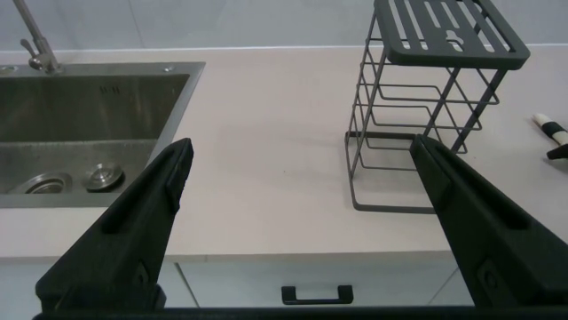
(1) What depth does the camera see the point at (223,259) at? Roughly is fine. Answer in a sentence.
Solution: That's 33 cm.
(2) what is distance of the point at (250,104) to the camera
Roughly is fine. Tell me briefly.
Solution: Looks like 55 cm.
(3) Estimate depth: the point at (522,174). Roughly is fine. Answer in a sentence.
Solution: The depth is 42 cm.
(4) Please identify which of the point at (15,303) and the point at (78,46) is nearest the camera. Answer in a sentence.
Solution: The point at (15,303) is the nearer one.
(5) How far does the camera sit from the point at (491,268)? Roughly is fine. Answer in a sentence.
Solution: That's 8 cm.
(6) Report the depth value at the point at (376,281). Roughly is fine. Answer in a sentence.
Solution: I'd say 39 cm.
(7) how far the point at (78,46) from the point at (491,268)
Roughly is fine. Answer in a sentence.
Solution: I'd say 94 cm.
